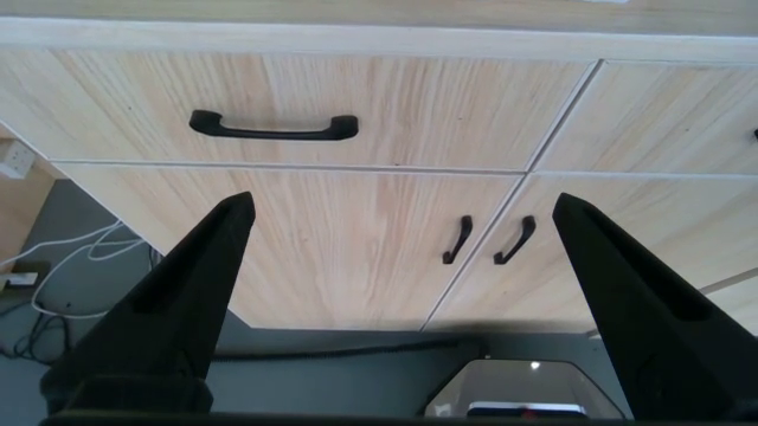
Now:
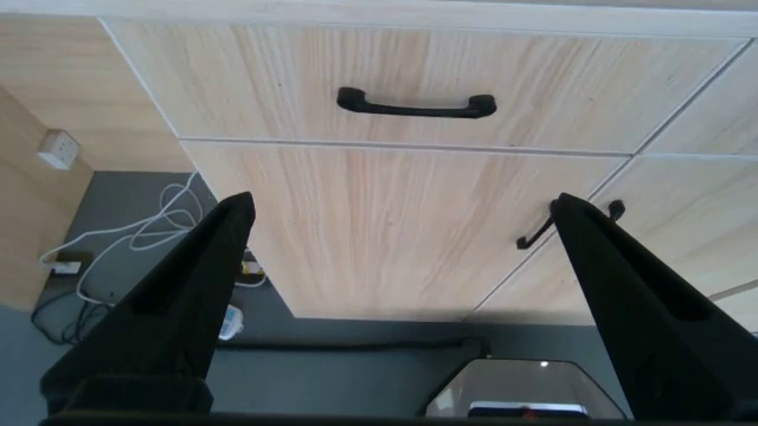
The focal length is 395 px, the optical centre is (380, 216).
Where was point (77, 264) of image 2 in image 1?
[33, 275]
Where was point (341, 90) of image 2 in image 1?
[195, 113]
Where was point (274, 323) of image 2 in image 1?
[232, 334]
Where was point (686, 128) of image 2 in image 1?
[570, 146]
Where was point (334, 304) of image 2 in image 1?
[284, 315]
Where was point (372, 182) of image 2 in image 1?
[268, 201]
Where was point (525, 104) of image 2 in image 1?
[392, 125]
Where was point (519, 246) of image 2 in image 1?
[445, 261]
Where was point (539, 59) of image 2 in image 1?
[387, 80]
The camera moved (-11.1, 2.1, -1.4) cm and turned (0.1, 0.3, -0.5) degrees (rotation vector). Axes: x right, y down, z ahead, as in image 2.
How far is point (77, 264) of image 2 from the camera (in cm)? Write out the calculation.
In image 1: (33, 275)
Lens distortion: small
Corrected for the turn = (33, 275) rotated by (-0.1, -0.3, 0.5) degrees = (29, 273)
Parallax in x = 29 - 77 = -48 px
Pixels from centre = 29 - 380 = -351 px
Depth = (focal length · move right - pixels from centre · move ahead) / parallax = (395 · (-11.1) - (-351) · (-1.4)) / (-48) = (-4384.5 - 491.4) / (-48) = -4875.9 / (-48) = 101.6 cm
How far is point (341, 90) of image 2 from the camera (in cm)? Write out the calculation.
In image 1: (195, 113)
Lens distortion: small
Corrected for the turn = (195, 113) rotated by (-0.1, -0.3, 0.5) degrees = (193, 112)
Parallax in x = 193 - 341 = -148 px
Pixels from centre = 193 - 380 = -187 px
Depth = (focal length · move right - pixels from centre · move ahead) / parallax = (395 · (-11.1) - (-187) · (-1.4)) / (-148) = (-4384.5 - 261.8) / (-148) = -4646.3 / (-148) = 31.4 cm
